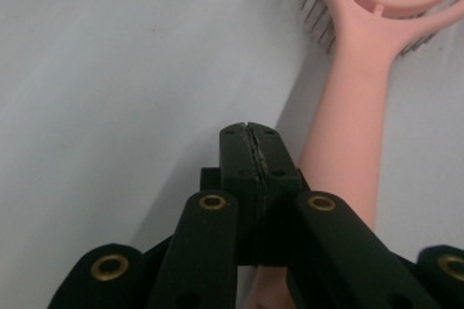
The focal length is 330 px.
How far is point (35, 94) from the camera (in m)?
0.14
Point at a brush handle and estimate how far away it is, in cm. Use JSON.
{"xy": [339, 163], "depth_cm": 9.7}
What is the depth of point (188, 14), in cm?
15.2
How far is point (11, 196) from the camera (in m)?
0.12
